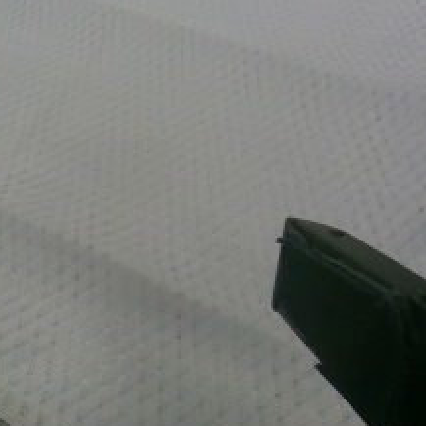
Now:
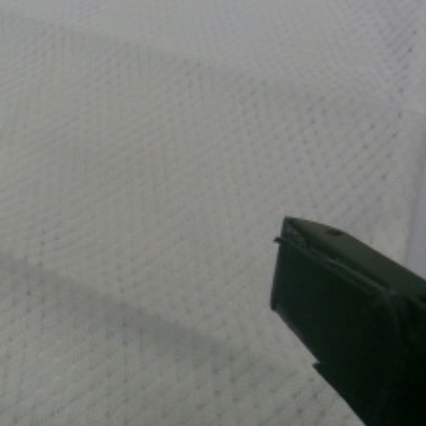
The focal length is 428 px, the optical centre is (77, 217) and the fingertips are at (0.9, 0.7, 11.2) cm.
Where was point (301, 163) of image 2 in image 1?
[366, 161]
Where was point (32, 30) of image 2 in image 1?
[81, 10]
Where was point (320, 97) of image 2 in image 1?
[388, 93]
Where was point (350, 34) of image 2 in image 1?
[417, 30]
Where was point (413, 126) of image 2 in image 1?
out of view
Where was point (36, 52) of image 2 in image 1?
[84, 32]
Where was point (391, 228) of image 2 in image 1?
out of view
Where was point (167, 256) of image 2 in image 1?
[222, 247]
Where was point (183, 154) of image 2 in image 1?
[238, 144]
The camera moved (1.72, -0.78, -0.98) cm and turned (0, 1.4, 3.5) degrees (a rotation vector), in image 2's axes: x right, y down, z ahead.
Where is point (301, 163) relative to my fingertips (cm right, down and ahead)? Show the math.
In image 1: (366, 161)
Lens distortion: small
With the camera's turn undone = (366, 161) rotated by (0, -1.4, -3.5) degrees = (347, 145)
Shift in x = 347 − 301 = 46 px
Pixels from centre = 347 − 77 = 270 px
Depth = (focal length × move right − pixels from centre × move ahead) ÷ shift = (428 × 1.72 − 270 × (-0.98)) ÷ 46 = (736.16 − (-264.6)) ÷ 46 = 1000.76 ÷ 46 = 21.8 cm
Right of the camera = (x − centre x) × depth ÷ focal length = (301 − 77) × 21.8 ÷ 428 = 11.4 cm
Down from the camera = (y − centre y) × depth ÷ focal length = (163 − 217) × 21.8 ÷ 428 = -2.8 cm
From the fingertips = (right, down, depth) − fingertips = (11.4, -2.8, 21.8) − (0.9, 0.7, 11.2) = (10.5, -3.5, 10.6) cm
Would the fingertips close on that exact spot? no
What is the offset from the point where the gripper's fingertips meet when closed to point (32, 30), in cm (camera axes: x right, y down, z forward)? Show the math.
In image 1: (81, 10)
Lens distortion: small
With the camera's turn undone = (81, 10) rotated by (0, -1.4, -3.5) degrees = (58, 10)
Shift in x = 58 − 32 = 26 px
Pixels from centre = 58 − 77 = -19 px
Depth = (focal length × move right − pixels from centre × move ahead) ÷ shift = (428 × 1.72 − (-19) × (-0.98)) ÷ 26 = (736.16 − 18.62) ÷ 26 = 717.54 ÷ 26 = 27.6 cm
Right of the camera = (x − centre x) × depth ÷ focal length = (32 − 77) × 27.6 ÷ 428 = -2.9 cm
Down from the camera = (y − centre y) × depth ÷ focal length = (30 − 217) × 27.6 ÷ 428 = -12.1 cm
From the fingertips = (right, down, depth) − fingertips = (-2.9, -12.1, 27.6) − (0.9, 0.7, 11.2) = (-3.8, -12.8, 16.4) cm
Would the fingertips close on that exact spot? no
